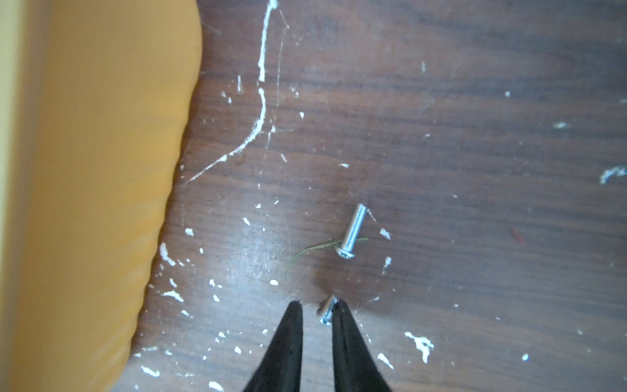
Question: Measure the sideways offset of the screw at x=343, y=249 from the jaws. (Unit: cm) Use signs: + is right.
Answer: 1.3

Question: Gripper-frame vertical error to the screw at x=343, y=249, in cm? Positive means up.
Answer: 2.3

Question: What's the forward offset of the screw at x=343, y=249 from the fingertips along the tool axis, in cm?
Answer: 1.5

